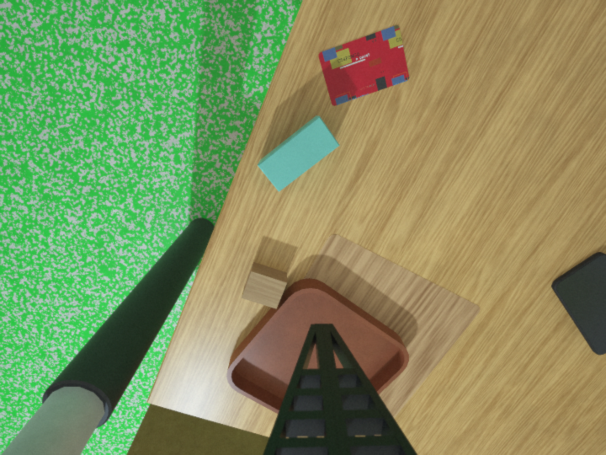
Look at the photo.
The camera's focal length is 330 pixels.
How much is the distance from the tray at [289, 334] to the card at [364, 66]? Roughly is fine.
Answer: 34 cm
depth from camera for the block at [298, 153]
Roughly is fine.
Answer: 33 cm
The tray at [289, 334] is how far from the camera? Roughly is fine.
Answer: 44 cm
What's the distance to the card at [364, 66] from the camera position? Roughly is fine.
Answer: 34 cm
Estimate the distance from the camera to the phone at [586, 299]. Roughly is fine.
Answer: 44 cm
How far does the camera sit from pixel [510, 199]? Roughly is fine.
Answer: 40 cm
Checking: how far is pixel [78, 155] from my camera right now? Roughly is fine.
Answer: 102 cm
